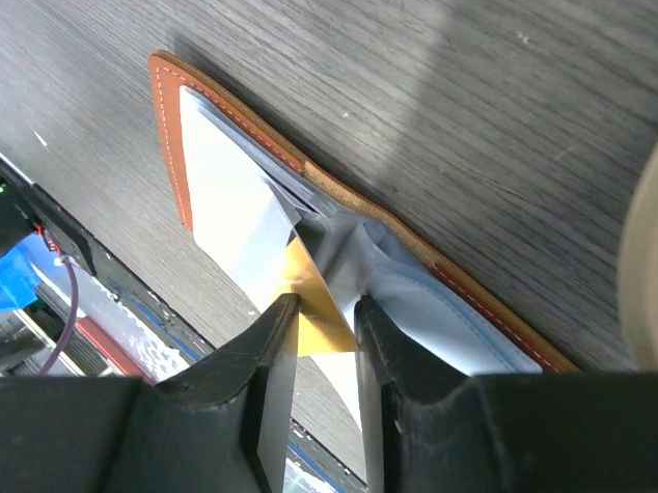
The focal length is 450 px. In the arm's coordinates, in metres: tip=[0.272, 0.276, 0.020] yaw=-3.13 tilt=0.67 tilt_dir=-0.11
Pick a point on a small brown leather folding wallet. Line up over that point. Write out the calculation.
Small brown leather folding wallet: at (214, 132)
Where the gripper would land: (323, 303)
Error right in the image ≈ -0.039 m
Error up in the image ≈ 0.050 m
Image right, in the arm's axes = (cos(yaw), sin(yaw)) = (cos(-3.13), sin(-3.13)) = (-1.000, -0.012)
Image up, in the arm's axes = (-sin(yaw), cos(yaw)) = (0.012, -1.000)
Move = error right × image right + error up × image up = -0.039 × (-1.000, -0.012) + 0.050 × (0.012, -1.000) = (0.040, -0.050) m
New position = tip + move = (0.272, 0.276) + (0.040, -0.050) = (0.312, 0.226) m
Distance to move = √(0.040² + (-0.050)²) = 0.064 m
Lined up before the move (within 0.02 m)? 0.064 ≥ 0.02, so no
